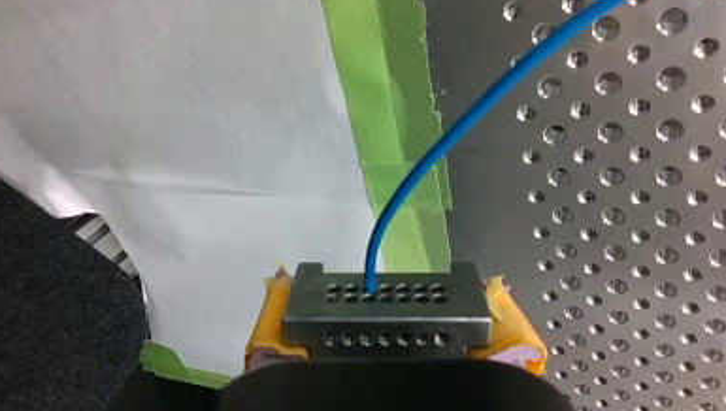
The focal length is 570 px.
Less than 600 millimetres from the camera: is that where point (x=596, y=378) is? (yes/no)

yes

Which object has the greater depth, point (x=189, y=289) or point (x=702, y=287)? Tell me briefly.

From the camera's viewpoint, the farther of point (x=189, y=289) and point (x=702, y=287) is point (x=189, y=289).

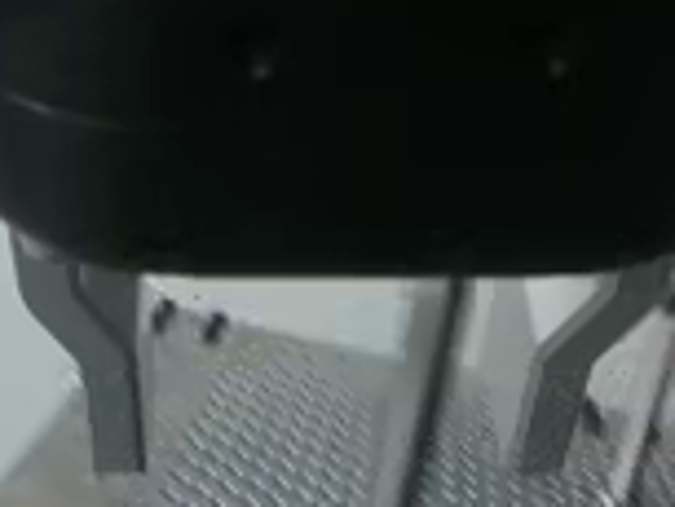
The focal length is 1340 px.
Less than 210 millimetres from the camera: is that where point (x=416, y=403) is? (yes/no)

no

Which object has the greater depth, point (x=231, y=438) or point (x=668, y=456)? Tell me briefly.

From the camera's viewpoint, the farther of point (x=231, y=438) and point (x=668, y=456) is point (x=668, y=456).

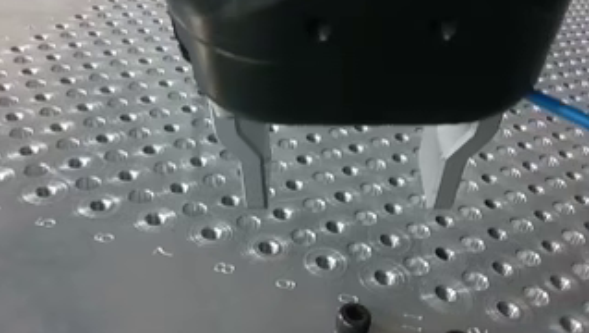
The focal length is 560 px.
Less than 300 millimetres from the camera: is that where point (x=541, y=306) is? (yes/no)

yes

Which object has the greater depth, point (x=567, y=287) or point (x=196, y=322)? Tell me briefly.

From the camera's viewpoint, the farther of point (x=567, y=287) and point (x=196, y=322) is point (x=567, y=287).

